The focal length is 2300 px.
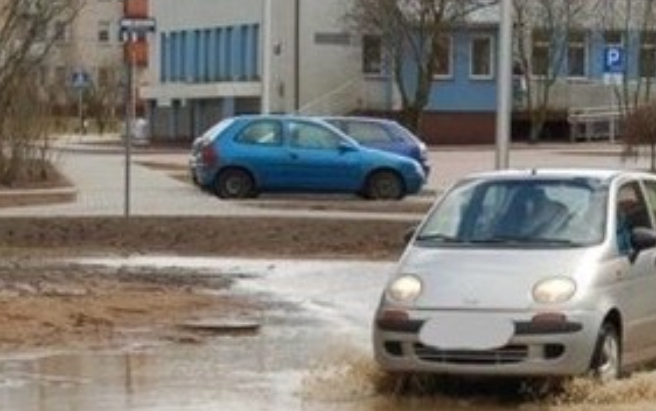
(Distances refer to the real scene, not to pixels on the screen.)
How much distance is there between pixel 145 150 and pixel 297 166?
34784 millimetres

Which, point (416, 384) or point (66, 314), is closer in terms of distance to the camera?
point (416, 384)

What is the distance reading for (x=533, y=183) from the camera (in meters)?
16.5

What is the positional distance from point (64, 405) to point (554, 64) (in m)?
62.9

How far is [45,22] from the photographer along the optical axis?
4019 centimetres

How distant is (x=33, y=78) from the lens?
43.7m

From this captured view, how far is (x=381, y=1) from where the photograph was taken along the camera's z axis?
7274 centimetres

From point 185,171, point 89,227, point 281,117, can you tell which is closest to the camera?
point 89,227

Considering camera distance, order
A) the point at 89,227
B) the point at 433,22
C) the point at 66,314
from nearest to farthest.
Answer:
the point at 66,314 → the point at 89,227 → the point at 433,22

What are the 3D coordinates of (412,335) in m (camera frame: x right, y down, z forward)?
(0.56, 0.86, 15.29)

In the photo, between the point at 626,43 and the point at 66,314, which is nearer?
the point at 66,314

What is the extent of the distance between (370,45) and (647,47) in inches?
397

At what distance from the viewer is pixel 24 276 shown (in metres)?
24.8

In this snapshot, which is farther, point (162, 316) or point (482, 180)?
point (162, 316)

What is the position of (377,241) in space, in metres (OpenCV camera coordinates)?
(0.63, 0.46, 29.35)

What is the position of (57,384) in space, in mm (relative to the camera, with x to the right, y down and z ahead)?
(-1972, 1301, 16761)

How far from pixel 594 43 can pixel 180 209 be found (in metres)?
44.0

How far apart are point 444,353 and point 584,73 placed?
65291 mm

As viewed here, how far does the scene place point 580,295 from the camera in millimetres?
15269

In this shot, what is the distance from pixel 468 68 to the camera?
78.1 meters

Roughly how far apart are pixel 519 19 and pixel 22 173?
1369 inches

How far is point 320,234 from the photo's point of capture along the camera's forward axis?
99.0 feet

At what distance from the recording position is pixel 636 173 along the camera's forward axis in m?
17.4
